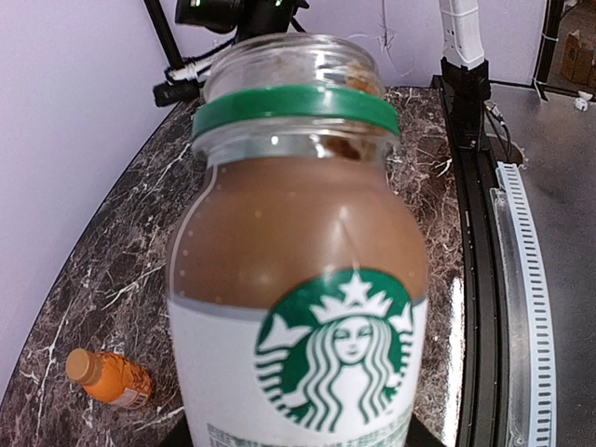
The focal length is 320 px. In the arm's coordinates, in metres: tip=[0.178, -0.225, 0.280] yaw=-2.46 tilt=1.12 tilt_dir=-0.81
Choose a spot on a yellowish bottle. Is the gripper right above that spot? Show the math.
Yellowish bottle: pixel (110, 377)
Spot straight below the gripper: (298, 393)
Gap right in the image ≈ -0.244 m
Gap up in the image ≈ 0.039 m
Image right, in the arm's axes = (cos(yaw), sin(yaw)) = (cos(-2.46), sin(-2.46)) = (-0.777, -0.630)
Image up, in the arm's axes = (-sin(yaw), cos(yaw)) = (0.630, -0.777)
Move = gap right * image right + gap up * image up = -0.244 * (-0.777, -0.630) + 0.039 * (0.630, -0.777) = (0.214, 0.123) m
Goal = tip + move = (0.178, -0.225) + (0.214, 0.123) = (0.392, -0.102) m
Distance to move = sqrt(0.214^2 + 0.123^2) = 0.247 m
Lined up (within 0.02 m)? 0.247 >= 0.02, so no
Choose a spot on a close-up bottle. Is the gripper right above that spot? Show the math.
Close-up bottle: pixel (296, 260)
Spot straight below the gripper: (298, 393)
Gap right in the image ≈ 0.010 m
Gap up in the image ≈ 0.010 m
Image right, in the arm's axes = (cos(yaw), sin(yaw)) = (cos(-2.46), sin(-2.46)) = (-0.777, -0.630)
Image up, in the arm's axes = (-sin(yaw), cos(yaw)) = (0.630, -0.777)
Move = gap right * image right + gap up * image up = 0.010 * (-0.777, -0.630) + 0.010 * (0.630, -0.777) = (-0.001, -0.014) m
Goal = tip + move = (0.178, -0.225) + (-0.001, -0.014) = (0.177, -0.239) m
Distance to move = sqrt((-0.001)^2 + (-0.014)^2) = 0.014 m
Lined up (within 0.02 m)? 0.014 < 0.02, so yes
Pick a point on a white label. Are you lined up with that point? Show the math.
White label: pixel (318, 372)
Spot straight below the gripper: (298, 393)
Gap right in the image ≈ 0.011 m
Gap up in the image ≈ -0.005 m (as if seen from straight overhead; perspective puts the point's pixel above the landing spot)
Image right, in the arm's axes = (cos(yaw), sin(yaw)) = (cos(-2.46), sin(-2.46)) = (-0.777, -0.630)
Image up, in the arm's axes = (-sin(yaw), cos(yaw)) = (0.630, -0.777)
Move = gap right * image right + gap up * image up = 0.011 * (-0.777, -0.630) + (-0.005) * (0.630, -0.777) = (-0.012, -0.003) m
Goal = tip + move = (0.178, -0.225) + (-0.012, -0.003) = (0.166, -0.228) m
Distance to move = sqrt((-0.012)^2 + (-0.003)^2) = 0.012 m
Lined up (within 0.02 m)? 0.012 < 0.02, so yes
